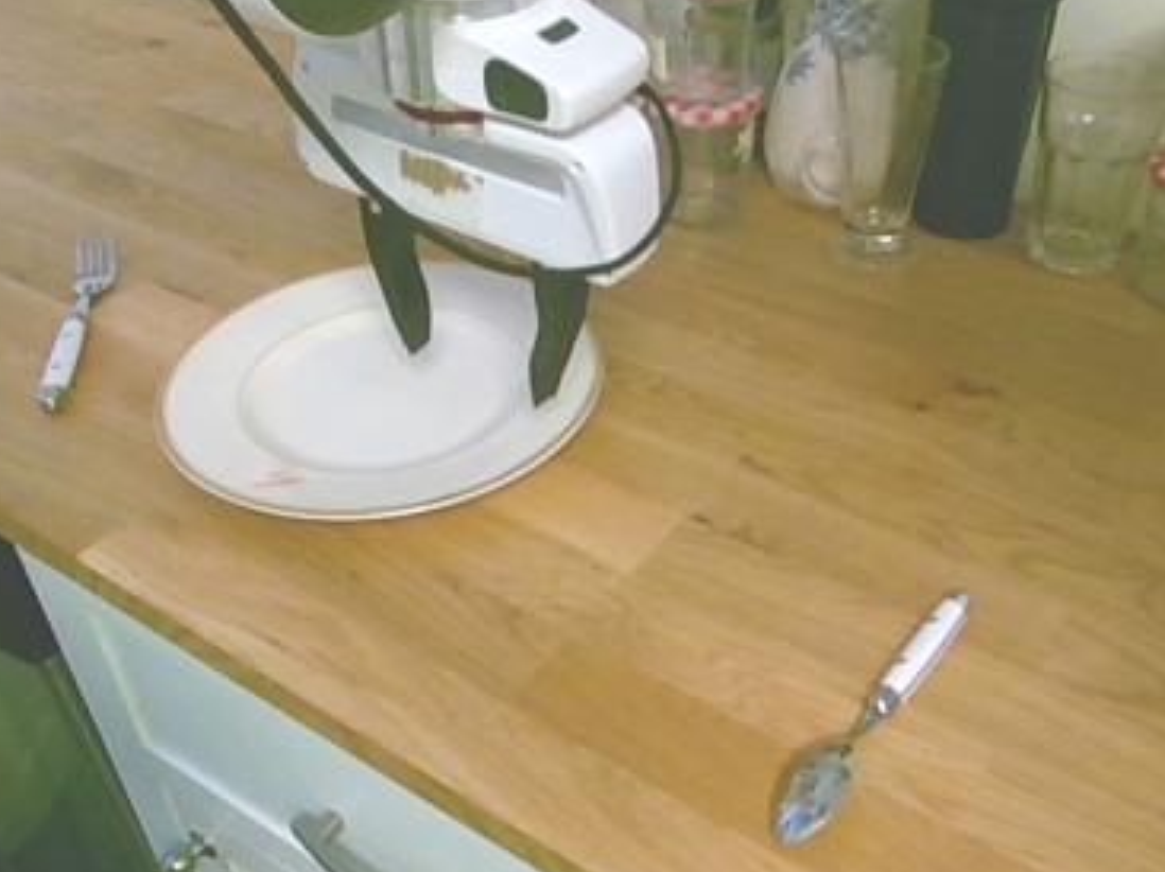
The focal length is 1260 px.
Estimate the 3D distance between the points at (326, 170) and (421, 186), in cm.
6.5
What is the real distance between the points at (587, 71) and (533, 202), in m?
0.07
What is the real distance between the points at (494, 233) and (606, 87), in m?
0.10
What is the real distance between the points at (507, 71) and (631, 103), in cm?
6.3
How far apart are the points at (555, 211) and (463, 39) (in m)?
0.09
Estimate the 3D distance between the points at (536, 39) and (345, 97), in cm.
12.7
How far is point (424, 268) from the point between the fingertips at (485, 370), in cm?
6.3
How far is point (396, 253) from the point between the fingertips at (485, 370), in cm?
7.9
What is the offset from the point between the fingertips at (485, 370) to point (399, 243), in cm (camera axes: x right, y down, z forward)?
-3.9, -6.3, -3.6
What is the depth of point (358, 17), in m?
0.45
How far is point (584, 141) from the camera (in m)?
0.53
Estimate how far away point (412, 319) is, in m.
0.68
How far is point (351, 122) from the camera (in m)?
0.61
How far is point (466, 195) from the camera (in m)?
0.59
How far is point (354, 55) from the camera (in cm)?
58.6
